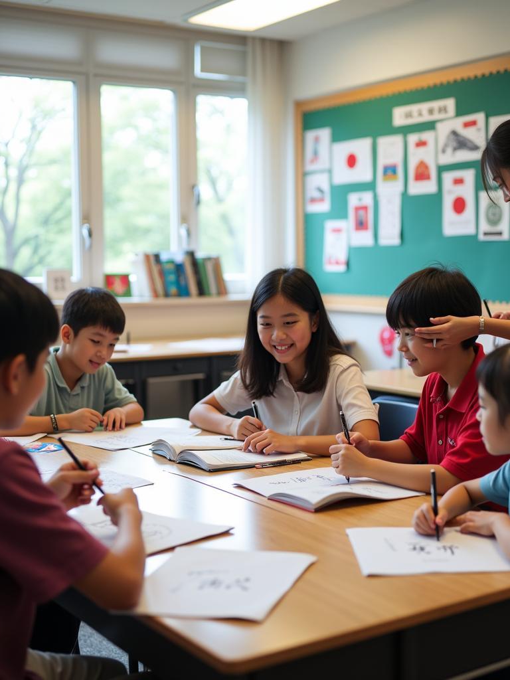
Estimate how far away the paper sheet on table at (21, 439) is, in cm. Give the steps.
Opposite edges: (2, 436), (46, 434)
Physical size: about 13.0 cm
Apparent size = sqrt((46 - 2)^2 + (436 - 434)^2) = 44 px
Focal length: about 830 px
Depth = focal length * physical size / apparent size = 830 * 13.0 / 44 = 245.2 cm
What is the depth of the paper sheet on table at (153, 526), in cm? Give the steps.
Opposite edges: (71, 509), (220, 535)
Physical size: about 27.2 cm
Apparent size = sqrt((220 - 71)^2 + (535 - 509)^2) = 151 px
Depth = focal length * physical size / apparent size = 830 * 27.2 / 151 = 149.5 cm
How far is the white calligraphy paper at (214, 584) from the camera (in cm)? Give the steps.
Opposite edges: (135, 612), (315, 557)
Physical size: about 27.9 cm
Apparent size = sqrt((315 - 135)^2 + (612 - 557)^2) = 188 px
Depth = focal length * physical size / apparent size = 830 * 27.9 / 188 = 123.2 cm
